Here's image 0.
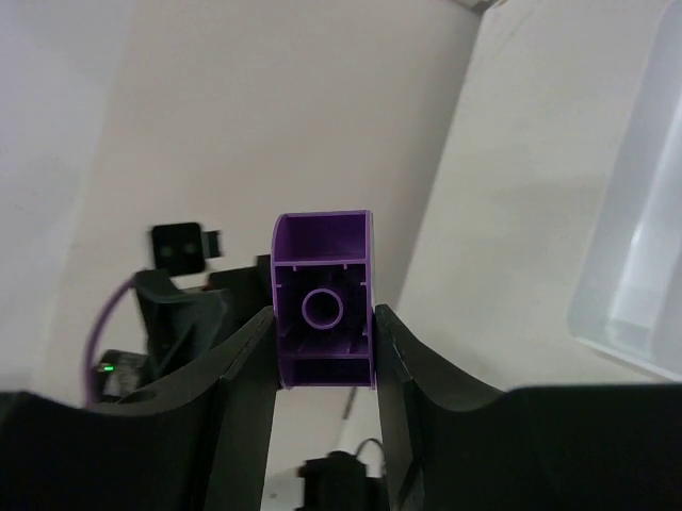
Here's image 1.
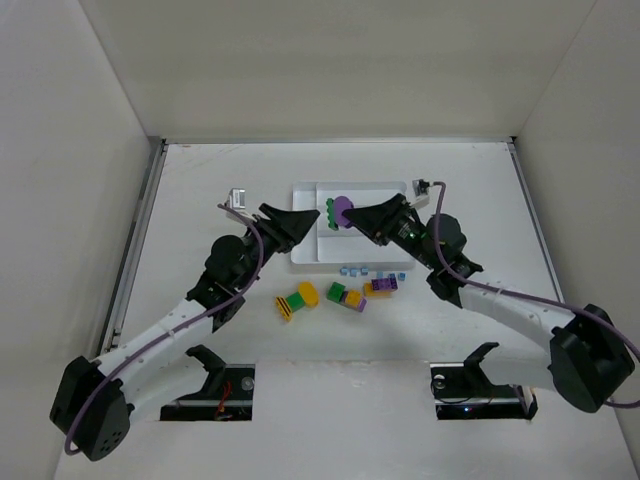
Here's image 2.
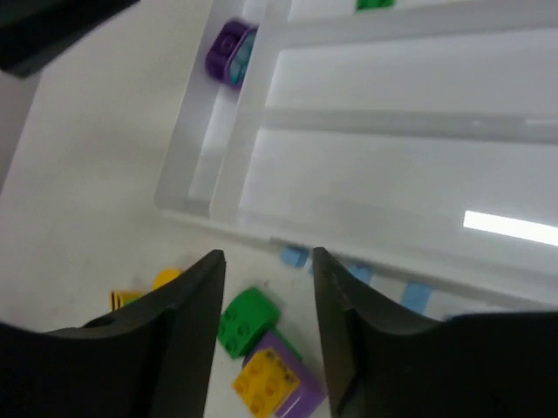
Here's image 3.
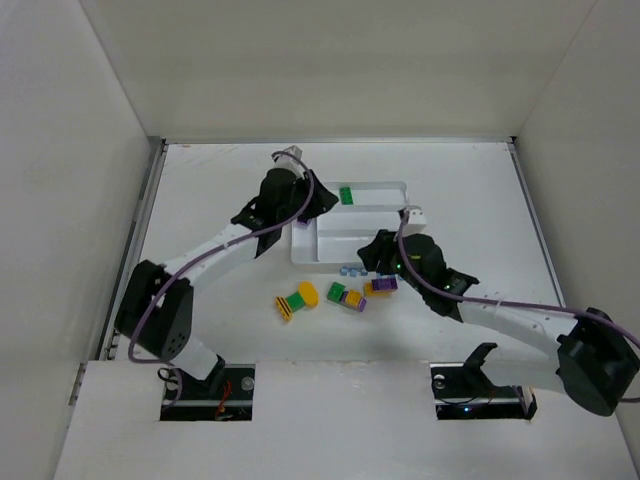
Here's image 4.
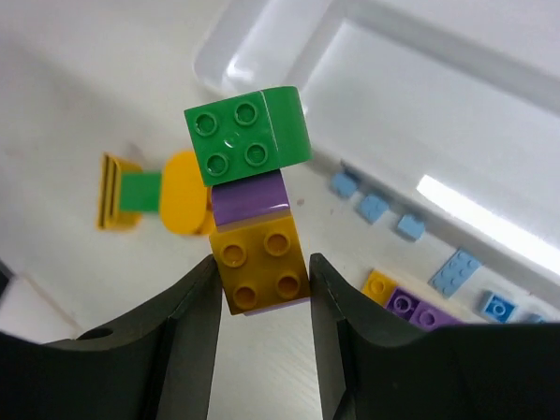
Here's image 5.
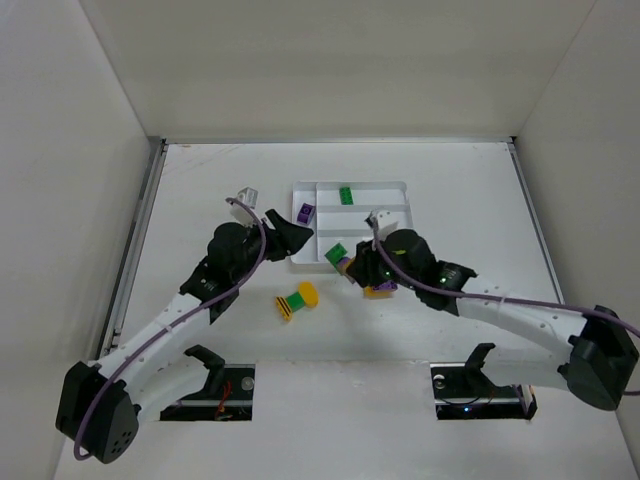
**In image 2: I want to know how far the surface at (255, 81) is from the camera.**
11.9 inches

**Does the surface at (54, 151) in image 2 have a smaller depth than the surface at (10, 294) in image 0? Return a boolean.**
true

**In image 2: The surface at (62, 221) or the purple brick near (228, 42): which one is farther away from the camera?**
the surface at (62, 221)

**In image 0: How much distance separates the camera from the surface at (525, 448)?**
1.3 inches

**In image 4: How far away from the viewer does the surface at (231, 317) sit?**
11.2 inches

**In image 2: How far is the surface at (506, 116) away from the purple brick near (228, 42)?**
9.1 inches

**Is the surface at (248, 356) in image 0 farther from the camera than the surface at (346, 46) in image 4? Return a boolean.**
false

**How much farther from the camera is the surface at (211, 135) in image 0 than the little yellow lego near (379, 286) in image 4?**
17.6 inches

